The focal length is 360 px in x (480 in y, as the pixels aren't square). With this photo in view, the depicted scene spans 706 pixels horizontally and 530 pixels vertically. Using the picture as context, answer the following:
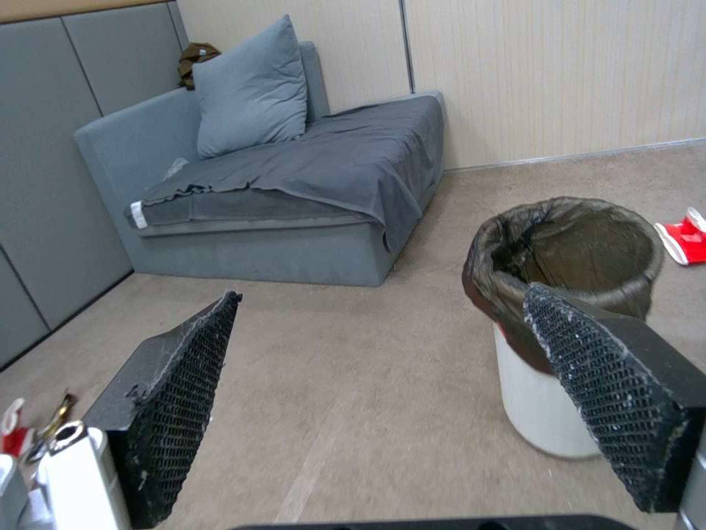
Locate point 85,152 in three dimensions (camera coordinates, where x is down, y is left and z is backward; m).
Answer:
(-0.377, 1.107, -1.496)

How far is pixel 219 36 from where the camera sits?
1.88 m

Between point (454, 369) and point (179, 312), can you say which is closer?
point (454, 369)

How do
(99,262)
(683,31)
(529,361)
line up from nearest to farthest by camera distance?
(529,361) < (683,31) < (99,262)

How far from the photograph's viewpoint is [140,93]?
1.74m

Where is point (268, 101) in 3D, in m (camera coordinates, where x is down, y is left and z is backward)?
(-0.556, 0.359, -1.571)

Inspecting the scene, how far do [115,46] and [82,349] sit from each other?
1062 millimetres

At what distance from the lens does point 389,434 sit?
697 millimetres

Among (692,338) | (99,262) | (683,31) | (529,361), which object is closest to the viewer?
(529,361)

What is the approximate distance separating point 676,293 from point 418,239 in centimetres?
68.3

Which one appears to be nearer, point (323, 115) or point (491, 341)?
point (491, 341)

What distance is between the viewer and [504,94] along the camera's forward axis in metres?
1.44

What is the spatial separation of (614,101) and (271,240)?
129.6 cm

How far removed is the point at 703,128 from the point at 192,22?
226.3cm

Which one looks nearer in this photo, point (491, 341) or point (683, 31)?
point (491, 341)

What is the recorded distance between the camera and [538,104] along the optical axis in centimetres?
140.2

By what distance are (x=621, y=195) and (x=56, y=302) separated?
2.08 metres

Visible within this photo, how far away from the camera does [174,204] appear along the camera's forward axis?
4.426ft

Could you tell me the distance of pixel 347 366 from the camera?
879mm

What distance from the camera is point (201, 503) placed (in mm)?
673

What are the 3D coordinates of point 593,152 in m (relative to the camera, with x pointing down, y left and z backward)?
(-0.349, -0.953, -1.391)

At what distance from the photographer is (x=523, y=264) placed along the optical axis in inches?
26.20

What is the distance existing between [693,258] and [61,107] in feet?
6.95
